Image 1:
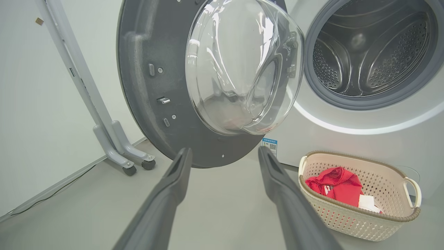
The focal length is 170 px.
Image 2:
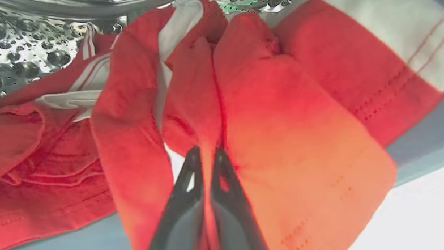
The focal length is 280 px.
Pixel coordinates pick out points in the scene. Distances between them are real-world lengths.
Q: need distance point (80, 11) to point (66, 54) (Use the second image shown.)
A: 2.8 inches
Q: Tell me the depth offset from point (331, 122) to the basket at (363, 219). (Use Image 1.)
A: -5.3 inches
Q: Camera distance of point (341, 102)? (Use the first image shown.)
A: 20.3 inches
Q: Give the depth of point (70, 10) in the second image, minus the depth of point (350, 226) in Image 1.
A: -4.4 inches
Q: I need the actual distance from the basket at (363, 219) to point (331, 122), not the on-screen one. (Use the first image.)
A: 11.3 inches
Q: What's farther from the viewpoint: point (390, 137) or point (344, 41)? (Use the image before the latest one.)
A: point (344, 41)
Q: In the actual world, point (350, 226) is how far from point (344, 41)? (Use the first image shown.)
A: 27.1 inches
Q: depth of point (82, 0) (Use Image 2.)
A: 13.7 inches
